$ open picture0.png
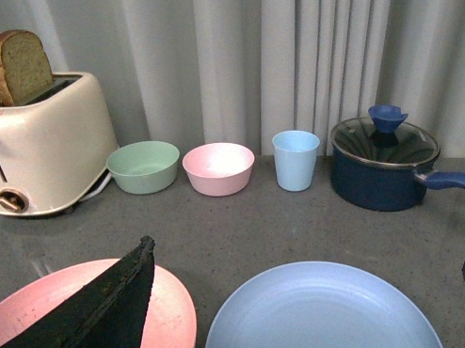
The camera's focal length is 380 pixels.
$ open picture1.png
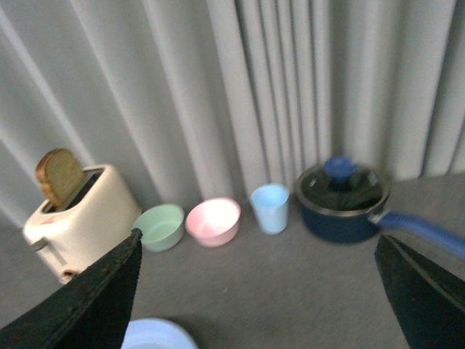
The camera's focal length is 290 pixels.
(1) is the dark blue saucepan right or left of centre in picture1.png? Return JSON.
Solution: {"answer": "right"}
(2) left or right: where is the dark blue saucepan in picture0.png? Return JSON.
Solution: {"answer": "right"}
